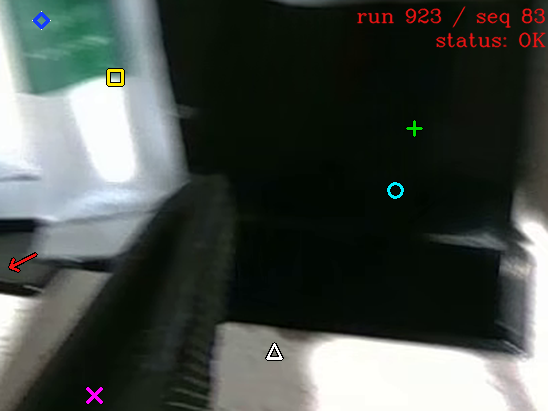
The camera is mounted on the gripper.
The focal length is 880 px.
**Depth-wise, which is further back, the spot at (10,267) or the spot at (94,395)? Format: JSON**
{"estimate": "spot at (10,267)"}

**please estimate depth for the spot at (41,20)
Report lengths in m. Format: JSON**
{"estimate_m": 0.225}

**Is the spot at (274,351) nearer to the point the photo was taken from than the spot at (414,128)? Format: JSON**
{"estimate": false}

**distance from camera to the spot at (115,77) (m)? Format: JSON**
{"estimate_m": 0.240}

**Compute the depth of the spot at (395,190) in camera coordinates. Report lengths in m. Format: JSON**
{"estimate_m": 0.243}

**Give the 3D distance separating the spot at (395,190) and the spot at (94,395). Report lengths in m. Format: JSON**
{"estimate_m": 0.162}

